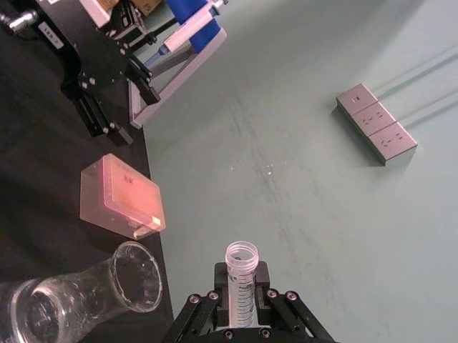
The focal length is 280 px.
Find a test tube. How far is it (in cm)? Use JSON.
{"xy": [242, 259], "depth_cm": 14.9}
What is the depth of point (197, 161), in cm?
99.4
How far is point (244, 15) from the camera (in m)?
1.229
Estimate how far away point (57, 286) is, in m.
0.179
